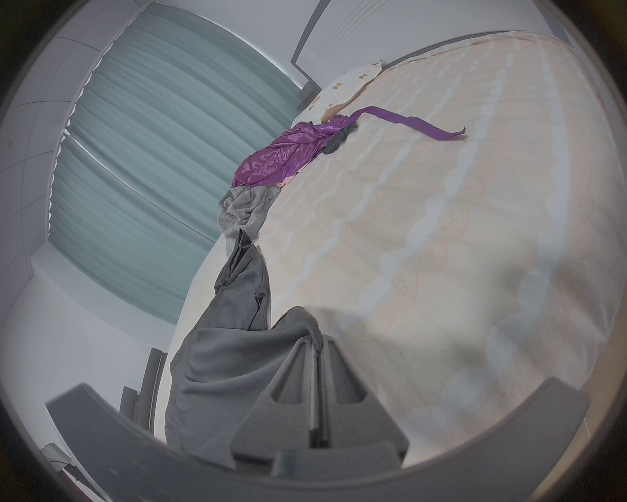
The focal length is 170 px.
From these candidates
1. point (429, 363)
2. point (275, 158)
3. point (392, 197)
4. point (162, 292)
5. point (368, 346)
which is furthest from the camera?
point (162, 292)

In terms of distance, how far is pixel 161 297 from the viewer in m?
1.732

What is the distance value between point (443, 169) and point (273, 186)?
0.432 m

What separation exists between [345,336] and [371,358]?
24 mm

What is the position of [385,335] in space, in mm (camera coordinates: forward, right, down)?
(87, 41, 48)

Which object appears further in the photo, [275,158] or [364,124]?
[275,158]

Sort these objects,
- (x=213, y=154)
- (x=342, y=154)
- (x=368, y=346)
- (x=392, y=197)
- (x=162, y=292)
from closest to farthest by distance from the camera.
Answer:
(x=368, y=346)
(x=392, y=197)
(x=342, y=154)
(x=213, y=154)
(x=162, y=292)

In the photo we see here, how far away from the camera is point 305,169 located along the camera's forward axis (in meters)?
0.406

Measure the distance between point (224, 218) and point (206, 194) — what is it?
1.357 meters

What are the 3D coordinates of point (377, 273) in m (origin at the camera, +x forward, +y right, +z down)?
(0.114, 0.044, 0.016)

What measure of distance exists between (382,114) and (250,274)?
0.374 metres

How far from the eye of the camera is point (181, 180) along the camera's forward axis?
1.260 metres

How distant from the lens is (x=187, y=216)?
1.438m

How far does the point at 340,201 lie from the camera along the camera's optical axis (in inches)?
7.77

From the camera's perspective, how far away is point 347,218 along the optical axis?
17.1cm

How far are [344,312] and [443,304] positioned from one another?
0.066 m

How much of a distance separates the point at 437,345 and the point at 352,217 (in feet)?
0.427

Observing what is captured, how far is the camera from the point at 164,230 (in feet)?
4.655

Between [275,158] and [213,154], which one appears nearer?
[275,158]

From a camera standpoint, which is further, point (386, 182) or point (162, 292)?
point (162, 292)

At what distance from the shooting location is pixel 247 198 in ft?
1.363

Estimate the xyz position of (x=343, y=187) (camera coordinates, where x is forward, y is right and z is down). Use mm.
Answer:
(213, 39, -84)

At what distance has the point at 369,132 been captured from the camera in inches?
9.74
